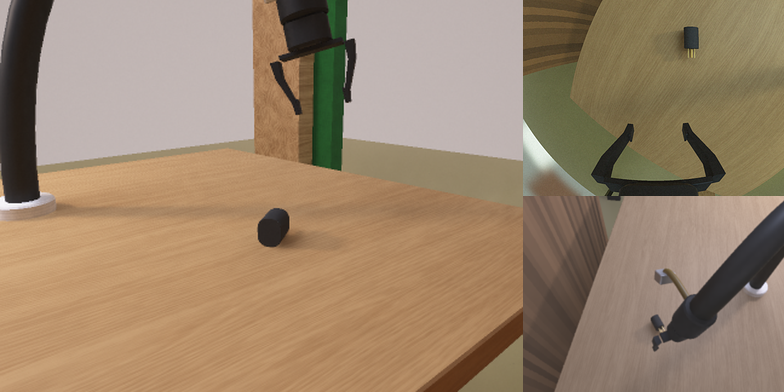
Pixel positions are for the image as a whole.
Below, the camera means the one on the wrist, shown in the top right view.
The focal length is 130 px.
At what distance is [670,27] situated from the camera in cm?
24.1

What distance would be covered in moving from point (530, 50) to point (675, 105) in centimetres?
58.2

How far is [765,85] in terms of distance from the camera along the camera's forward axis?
0.217 meters

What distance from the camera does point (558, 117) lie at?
169.3cm

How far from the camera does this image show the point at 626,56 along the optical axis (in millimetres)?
293

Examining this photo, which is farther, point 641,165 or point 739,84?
point 641,165

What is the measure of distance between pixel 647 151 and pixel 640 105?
0.164 metres

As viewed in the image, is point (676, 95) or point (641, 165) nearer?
point (676, 95)

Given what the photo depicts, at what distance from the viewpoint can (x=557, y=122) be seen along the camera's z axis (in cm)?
178.3

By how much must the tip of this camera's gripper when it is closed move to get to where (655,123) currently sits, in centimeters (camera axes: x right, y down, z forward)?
(0.0, 3.1, 18.2)

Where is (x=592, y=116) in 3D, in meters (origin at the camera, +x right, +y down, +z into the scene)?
(-0.215, 0.065, 0.403)

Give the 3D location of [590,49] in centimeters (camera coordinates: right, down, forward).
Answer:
(-18.2, -13.9, 31.4)

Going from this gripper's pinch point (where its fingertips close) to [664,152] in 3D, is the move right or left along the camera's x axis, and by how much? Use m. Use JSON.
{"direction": "right", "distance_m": 0.028}

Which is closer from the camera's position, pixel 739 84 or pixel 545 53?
pixel 739 84

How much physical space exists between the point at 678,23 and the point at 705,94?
0.560ft

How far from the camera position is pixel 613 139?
4.636 ft

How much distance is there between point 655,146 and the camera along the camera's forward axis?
0.368 meters

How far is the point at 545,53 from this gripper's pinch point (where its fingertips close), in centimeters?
59.0

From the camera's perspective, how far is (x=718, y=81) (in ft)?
0.831

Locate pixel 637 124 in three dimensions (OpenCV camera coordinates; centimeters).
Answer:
(-4.7, 7.6, 35.6)

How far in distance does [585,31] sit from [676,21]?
1.806ft

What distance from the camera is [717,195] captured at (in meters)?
1.355

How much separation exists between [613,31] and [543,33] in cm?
35.3

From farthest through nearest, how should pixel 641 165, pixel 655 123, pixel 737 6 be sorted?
pixel 641 165
pixel 655 123
pixel 737 6

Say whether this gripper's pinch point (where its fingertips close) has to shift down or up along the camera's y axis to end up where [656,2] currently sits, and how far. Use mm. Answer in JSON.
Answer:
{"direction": "up", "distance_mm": 252}

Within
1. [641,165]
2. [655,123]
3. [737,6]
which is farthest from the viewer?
[641,165]

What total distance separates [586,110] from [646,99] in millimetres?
240
